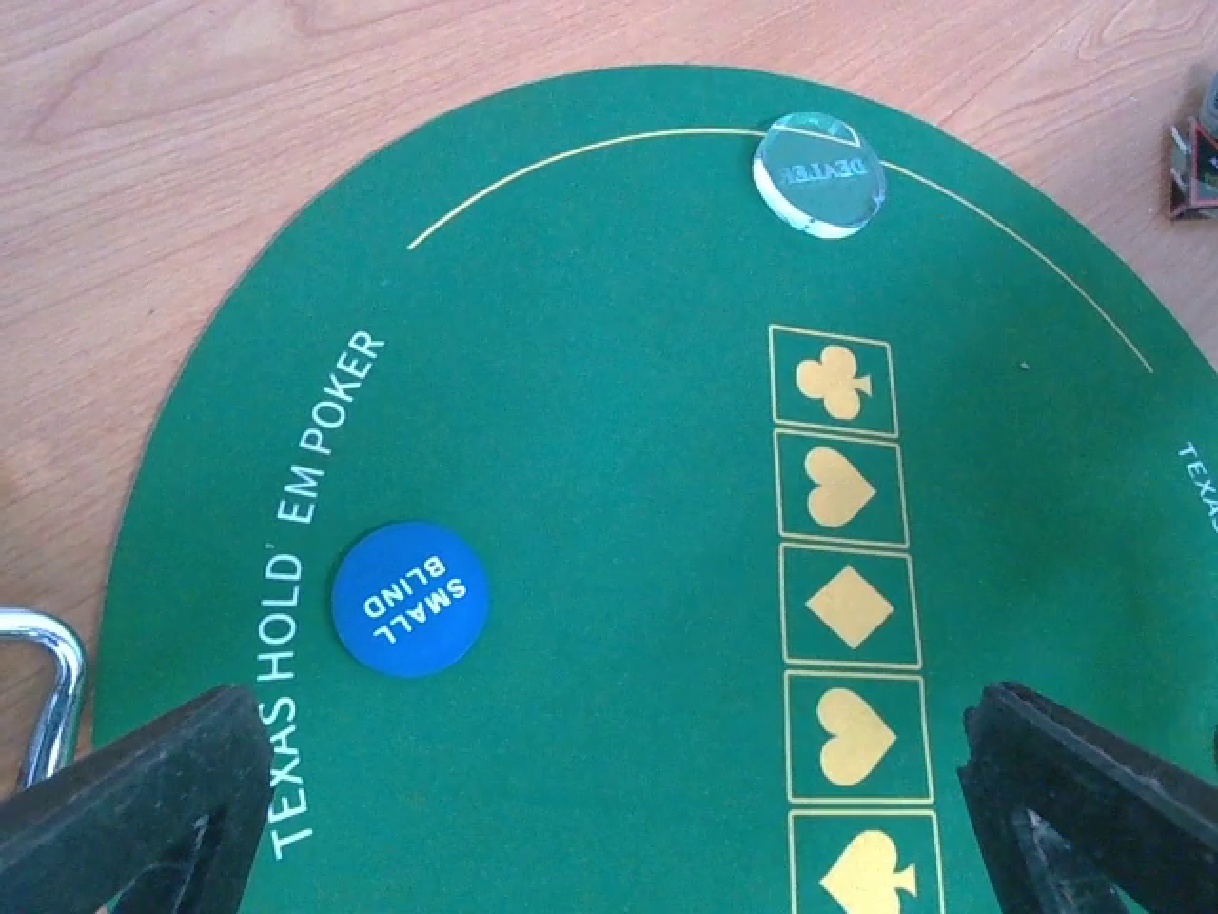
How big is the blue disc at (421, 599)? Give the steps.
Physical span: about 4.8 cm
Opposite edges: (332, 599), (488, 599)
Span in pixels = 488 - 332 = 156 px
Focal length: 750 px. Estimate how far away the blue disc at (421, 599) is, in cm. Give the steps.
Depth = focal length * physical span / span in pixels = 750 * 4.8 / 156 = 23.1 cm
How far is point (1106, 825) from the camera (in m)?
0.07
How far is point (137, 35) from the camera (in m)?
0.28
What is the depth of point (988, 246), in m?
0.35
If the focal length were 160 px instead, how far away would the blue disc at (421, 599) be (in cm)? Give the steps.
Depth = focal length * physical span / span in pixels = 160 * 4.8 / 156 = 4.9 cm
